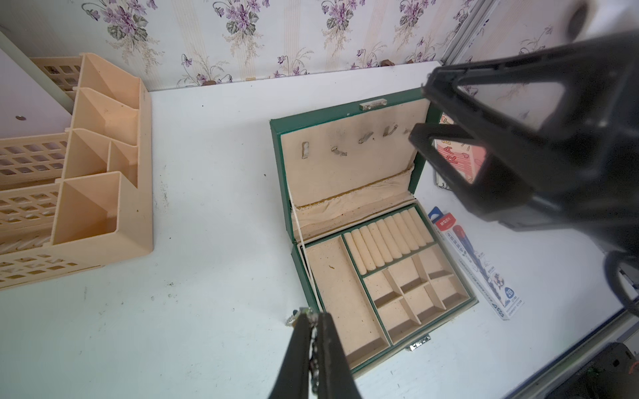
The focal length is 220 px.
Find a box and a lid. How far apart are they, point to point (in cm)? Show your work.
Box: pixel (378, 272), depth ≈ 32.6 cm
Lid: pixel (349, 167), depth ≈ 30.7 cm
Difference in the image plane ≈ 14.8 cm
Depth difference = 32.6 − 30.7 = 1.9 cm
Total distance = √(difference in the image plane² + depth difference²) = √(14.8² + 1.9²) = 14.9 cm
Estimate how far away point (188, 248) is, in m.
0.355
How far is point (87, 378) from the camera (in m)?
0.273
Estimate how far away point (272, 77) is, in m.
0.584
